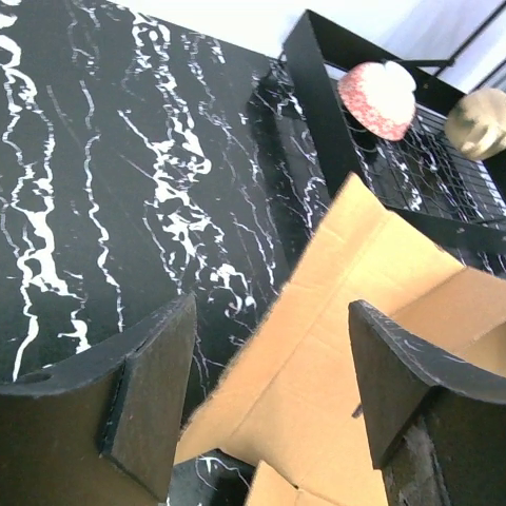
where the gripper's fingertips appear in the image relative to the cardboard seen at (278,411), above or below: above
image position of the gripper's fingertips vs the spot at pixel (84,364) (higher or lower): higher
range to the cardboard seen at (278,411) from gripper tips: 127 mm
